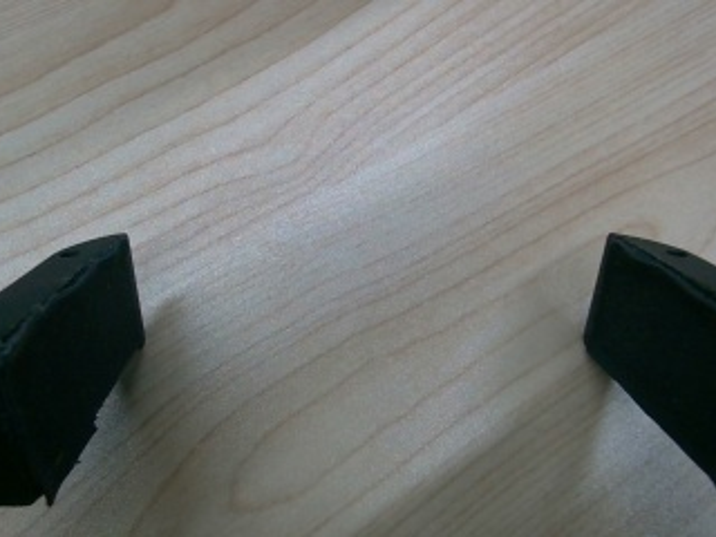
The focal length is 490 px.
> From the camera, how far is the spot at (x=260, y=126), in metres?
It's 0.118 m away.
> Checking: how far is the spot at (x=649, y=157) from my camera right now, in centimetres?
About 12.1 cm from the camera.
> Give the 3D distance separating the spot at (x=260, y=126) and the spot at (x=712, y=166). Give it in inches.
I get 4.3 in.
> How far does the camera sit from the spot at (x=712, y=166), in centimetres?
Its depth is about 12.1 cm.
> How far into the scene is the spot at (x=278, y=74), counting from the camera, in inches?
Looks like 4.9 in.
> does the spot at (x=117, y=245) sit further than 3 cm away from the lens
yes
